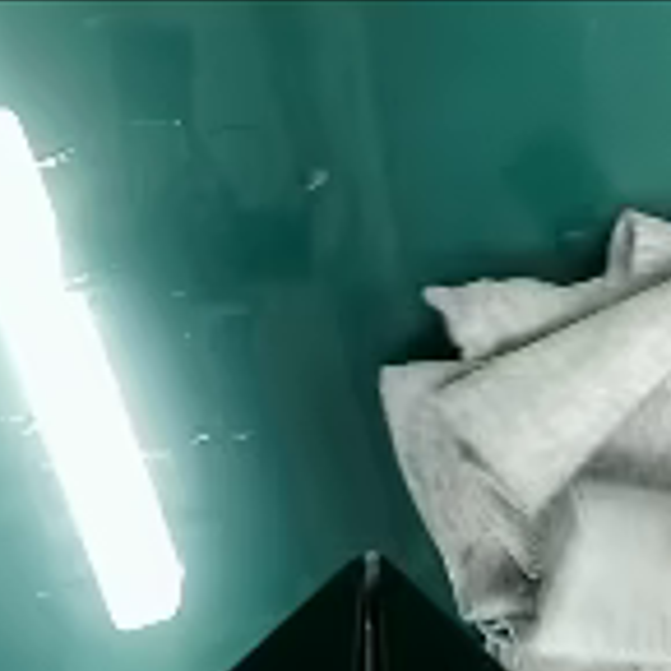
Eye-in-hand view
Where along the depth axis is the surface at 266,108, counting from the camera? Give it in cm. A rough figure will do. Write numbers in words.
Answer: thirty-four centimetres
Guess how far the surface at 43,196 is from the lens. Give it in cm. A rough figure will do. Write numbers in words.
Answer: thirty-four centimetres
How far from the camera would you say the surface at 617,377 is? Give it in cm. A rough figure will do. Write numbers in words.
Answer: thirty-five centimetres
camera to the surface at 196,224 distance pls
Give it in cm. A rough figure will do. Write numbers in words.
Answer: thirty-five centimetres
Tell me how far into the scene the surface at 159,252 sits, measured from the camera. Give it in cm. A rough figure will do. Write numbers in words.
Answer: thirty-five centimetres
